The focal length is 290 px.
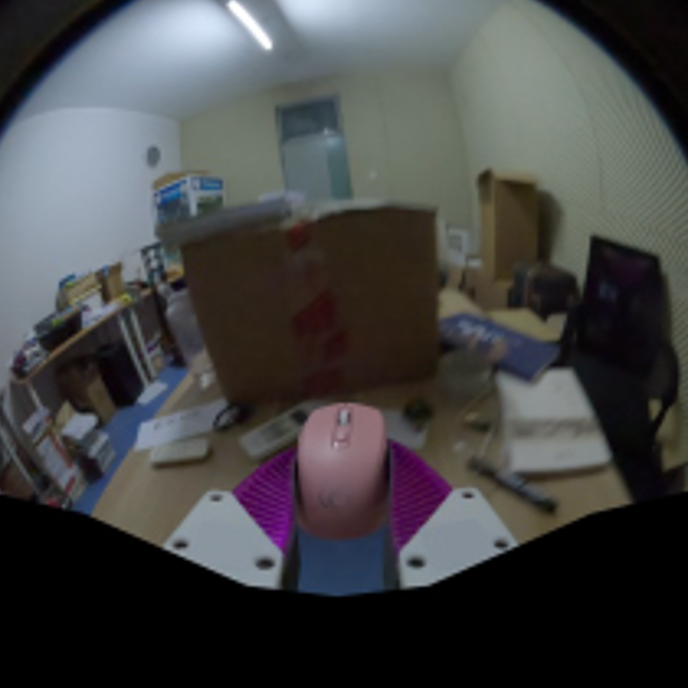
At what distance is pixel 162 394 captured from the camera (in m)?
1.860

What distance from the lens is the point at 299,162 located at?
10.071 feet

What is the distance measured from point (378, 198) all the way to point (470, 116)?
1673 millimetres

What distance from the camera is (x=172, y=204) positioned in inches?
103.96

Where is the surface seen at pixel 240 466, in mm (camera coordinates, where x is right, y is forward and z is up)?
(-154, 384, -186)

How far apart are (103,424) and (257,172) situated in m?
3.363

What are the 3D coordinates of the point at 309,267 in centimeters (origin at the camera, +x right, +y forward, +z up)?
(-5.1, 41.6, 11.5)

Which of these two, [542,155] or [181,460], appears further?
[542,155]

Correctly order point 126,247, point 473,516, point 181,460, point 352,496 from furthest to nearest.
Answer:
point 126,247 > point 181,460 > point 352,496 > point 473,516

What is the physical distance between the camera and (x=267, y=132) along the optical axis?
112.82 inches

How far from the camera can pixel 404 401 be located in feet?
1.585

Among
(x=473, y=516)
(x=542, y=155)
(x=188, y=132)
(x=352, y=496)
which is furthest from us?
(x=188, y=132)

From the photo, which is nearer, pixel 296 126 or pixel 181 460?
pixel 181 460

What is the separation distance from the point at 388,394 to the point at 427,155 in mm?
3566

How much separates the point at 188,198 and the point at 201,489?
10.898 ft

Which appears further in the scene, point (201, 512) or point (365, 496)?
point (365, 496)

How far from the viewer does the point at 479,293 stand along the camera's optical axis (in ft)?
7.163

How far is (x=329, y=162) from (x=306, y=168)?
303mm

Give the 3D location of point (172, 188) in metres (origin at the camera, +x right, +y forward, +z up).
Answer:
(-2.020, 2.538, 1.822)

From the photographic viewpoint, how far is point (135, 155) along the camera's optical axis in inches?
80.96

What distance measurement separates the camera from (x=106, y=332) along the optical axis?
1.962m

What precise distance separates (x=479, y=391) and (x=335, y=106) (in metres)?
3.813

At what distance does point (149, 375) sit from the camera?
2.046 meters
